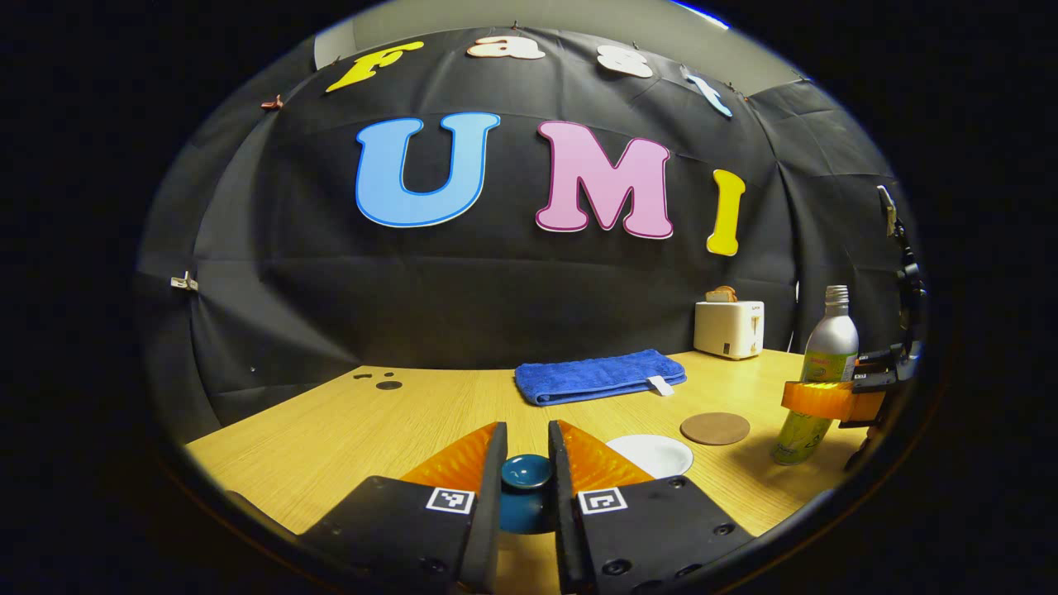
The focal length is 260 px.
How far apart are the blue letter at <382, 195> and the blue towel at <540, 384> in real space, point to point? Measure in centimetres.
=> It comes to 54.5cm.
